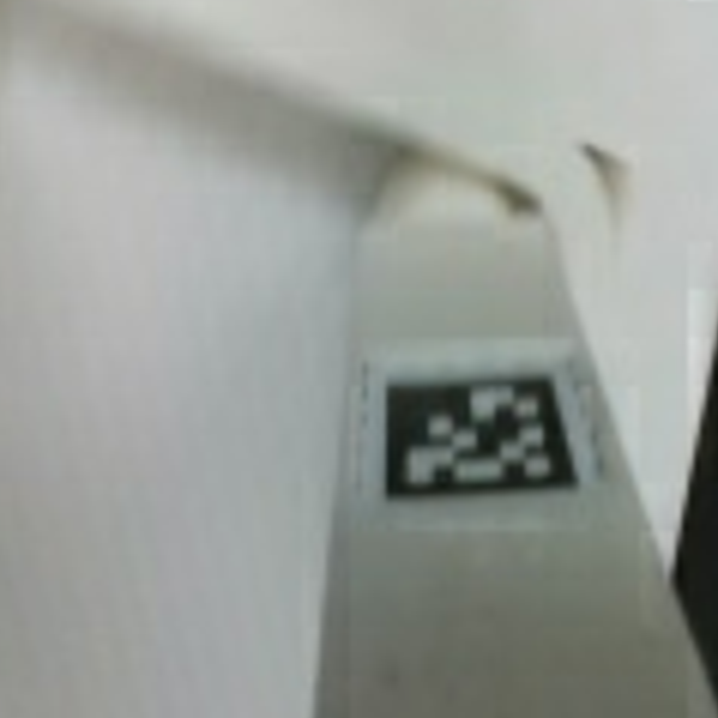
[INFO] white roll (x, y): White roll not visible.
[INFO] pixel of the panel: 15,256
